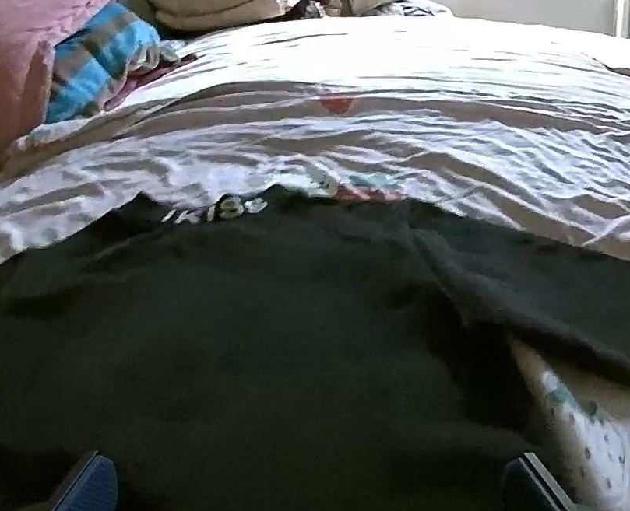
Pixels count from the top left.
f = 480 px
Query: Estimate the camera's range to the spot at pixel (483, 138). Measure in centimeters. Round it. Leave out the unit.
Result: 51
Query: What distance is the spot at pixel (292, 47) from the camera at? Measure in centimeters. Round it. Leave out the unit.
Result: 116
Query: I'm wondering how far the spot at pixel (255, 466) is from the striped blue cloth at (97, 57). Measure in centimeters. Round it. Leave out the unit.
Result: 84
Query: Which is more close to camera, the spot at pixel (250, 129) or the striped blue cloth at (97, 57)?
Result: spot at pixel (250, 129)
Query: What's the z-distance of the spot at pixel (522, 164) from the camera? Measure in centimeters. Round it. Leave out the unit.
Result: 45
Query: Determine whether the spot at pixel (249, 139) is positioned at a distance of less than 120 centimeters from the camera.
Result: yes
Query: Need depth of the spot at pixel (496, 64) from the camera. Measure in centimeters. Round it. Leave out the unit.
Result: 86
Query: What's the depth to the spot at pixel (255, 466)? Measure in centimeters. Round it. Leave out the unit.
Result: 20
